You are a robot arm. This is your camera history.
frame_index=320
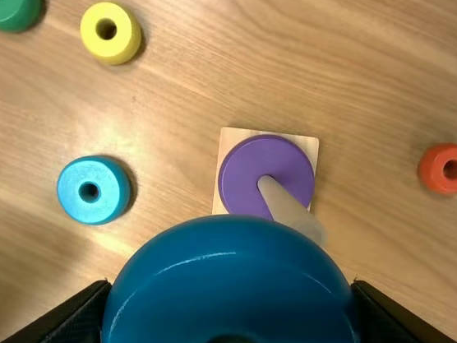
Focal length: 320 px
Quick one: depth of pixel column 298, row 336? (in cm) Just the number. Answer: 7.5
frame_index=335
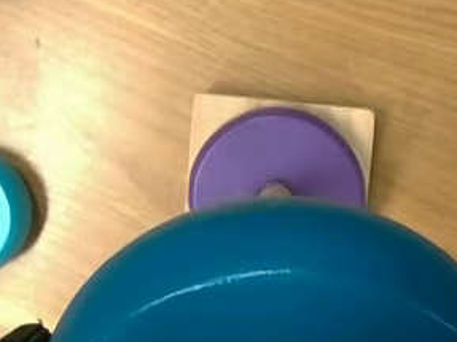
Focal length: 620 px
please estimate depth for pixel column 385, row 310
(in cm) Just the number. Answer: 7.2
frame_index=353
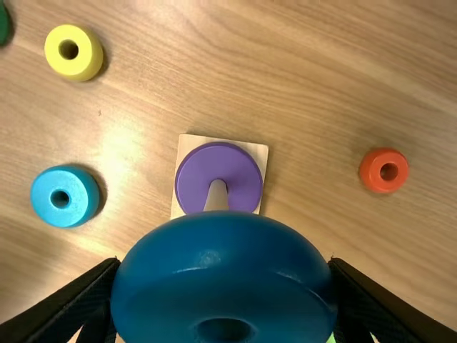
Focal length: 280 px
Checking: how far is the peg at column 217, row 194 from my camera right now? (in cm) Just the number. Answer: 19.8
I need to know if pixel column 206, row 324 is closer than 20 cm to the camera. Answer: Yes
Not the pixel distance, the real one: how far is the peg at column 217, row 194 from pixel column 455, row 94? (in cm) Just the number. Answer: 25.6
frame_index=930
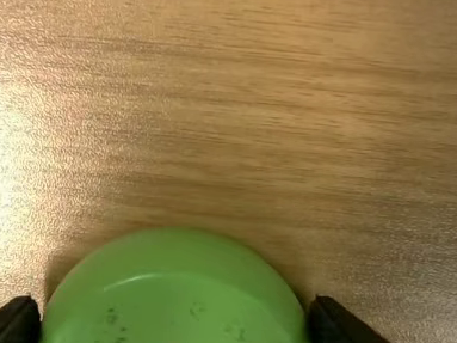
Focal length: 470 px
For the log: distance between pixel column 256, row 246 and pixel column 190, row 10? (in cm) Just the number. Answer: 4.9
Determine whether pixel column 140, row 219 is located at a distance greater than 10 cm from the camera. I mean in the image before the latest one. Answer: Yes
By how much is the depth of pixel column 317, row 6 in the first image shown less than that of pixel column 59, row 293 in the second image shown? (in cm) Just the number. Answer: 5.0
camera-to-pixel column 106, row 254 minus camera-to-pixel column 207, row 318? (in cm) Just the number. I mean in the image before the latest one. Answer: 21.6
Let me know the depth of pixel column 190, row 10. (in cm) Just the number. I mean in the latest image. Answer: 8.6
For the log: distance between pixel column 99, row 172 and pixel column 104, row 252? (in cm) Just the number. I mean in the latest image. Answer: 1.7
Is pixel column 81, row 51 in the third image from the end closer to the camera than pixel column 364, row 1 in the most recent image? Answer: No
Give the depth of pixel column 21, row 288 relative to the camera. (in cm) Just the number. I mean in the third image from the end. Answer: 32.6
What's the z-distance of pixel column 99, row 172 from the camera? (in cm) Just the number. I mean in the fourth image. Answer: 9.3
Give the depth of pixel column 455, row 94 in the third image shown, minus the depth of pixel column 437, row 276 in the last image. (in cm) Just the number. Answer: 16.4
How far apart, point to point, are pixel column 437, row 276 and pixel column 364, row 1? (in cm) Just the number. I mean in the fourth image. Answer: 5.8
